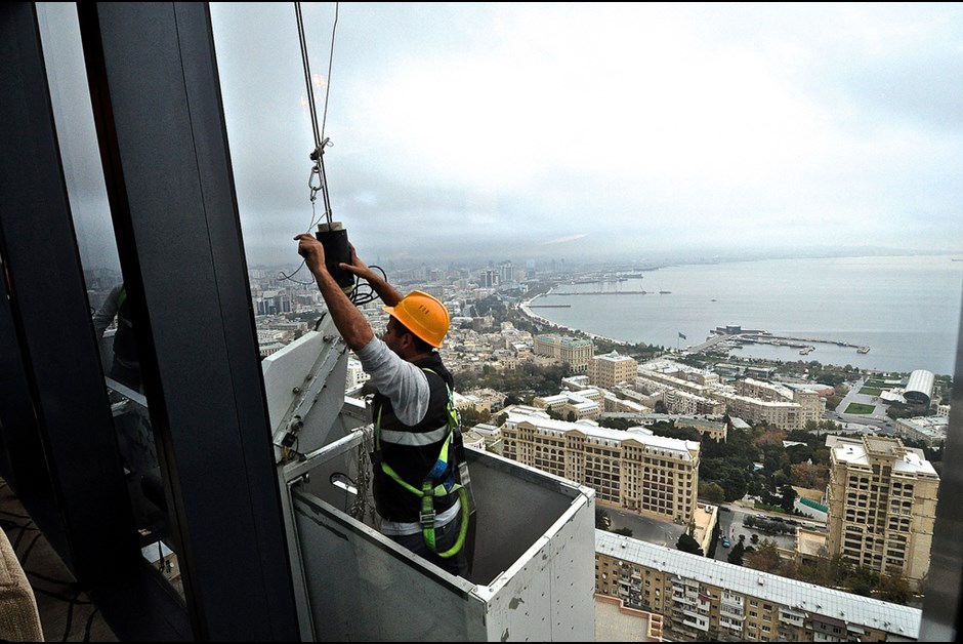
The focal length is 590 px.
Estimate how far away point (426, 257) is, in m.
2.423
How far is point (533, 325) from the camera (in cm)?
219.7
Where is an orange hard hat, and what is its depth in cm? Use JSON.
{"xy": [422, 316], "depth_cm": 242.5}
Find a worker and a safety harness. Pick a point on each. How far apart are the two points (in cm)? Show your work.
Worker: at (405, 411), depth ~ 225.4 cm
Safety harness: at (432, 484), depth ~ 246.4 cm
Offset in the image plane ~ 34.6 cm
Depth offset = 246.4 - 225.4 = 21.0 cm
Total distance = sqrt(offset in the image plane**2 + depth offset**2) = sqrt(34.6**2 + 21.0**2) = 40.5 cm
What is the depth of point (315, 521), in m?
2.625
